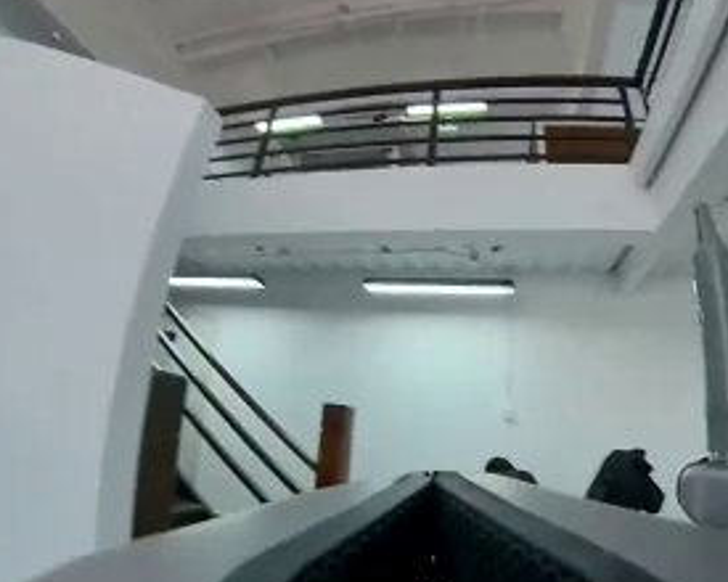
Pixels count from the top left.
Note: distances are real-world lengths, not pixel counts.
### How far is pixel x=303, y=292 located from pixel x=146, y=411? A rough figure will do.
2.9 metres

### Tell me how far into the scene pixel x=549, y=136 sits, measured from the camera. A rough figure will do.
2.5 metres

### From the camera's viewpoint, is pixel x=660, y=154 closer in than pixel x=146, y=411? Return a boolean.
false

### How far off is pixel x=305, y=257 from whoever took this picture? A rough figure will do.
3.6 metres

